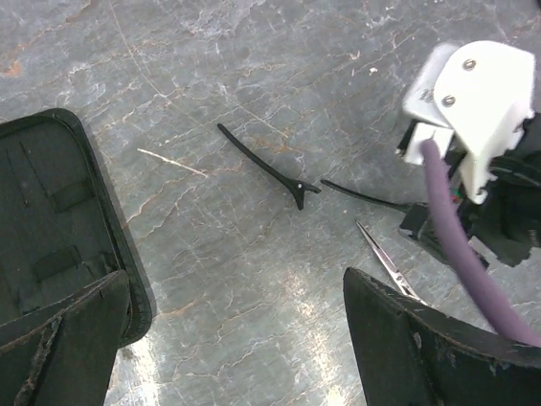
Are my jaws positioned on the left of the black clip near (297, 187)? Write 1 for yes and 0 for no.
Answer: 1
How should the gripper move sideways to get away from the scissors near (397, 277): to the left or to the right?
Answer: Left.
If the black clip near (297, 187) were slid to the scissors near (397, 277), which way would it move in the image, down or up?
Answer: Down.
